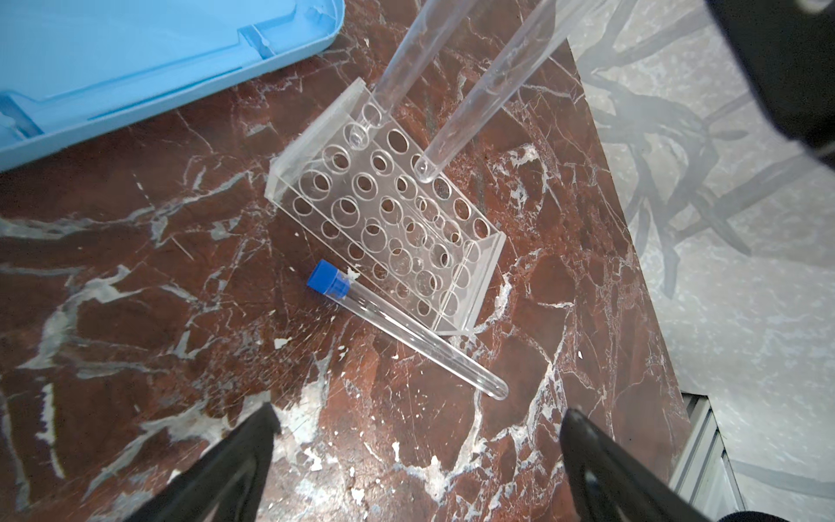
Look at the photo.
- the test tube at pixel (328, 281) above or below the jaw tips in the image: Above.
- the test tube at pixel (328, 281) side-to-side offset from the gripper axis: Left: 45 millimetres.
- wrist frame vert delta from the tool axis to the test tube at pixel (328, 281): Up: 7 millimetres.
